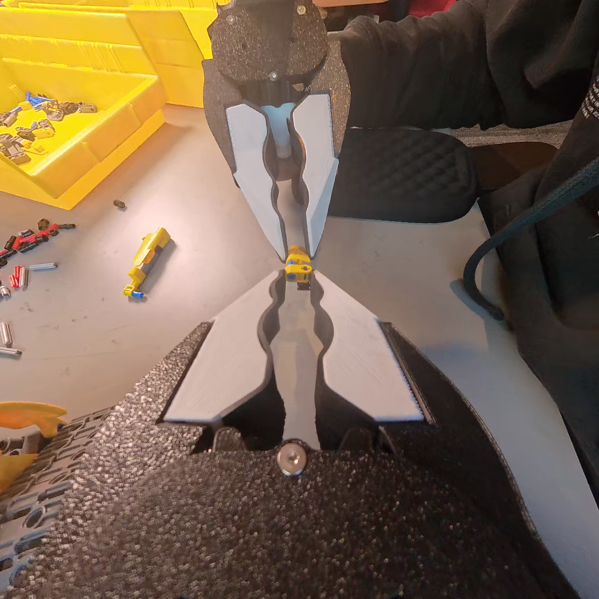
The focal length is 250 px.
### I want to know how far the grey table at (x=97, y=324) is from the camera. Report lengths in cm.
21.4 centimeters or so.

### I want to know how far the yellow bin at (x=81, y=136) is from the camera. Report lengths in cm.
25.7 centimeters or so.

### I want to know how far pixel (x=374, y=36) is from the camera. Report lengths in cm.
21.9 centimeters or so.

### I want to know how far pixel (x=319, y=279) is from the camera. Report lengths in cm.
12.3 centimeters or so.

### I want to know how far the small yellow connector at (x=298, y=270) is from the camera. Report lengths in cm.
14.4 centimeters or so.

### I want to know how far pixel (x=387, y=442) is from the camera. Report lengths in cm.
6.0 centimeters or so.

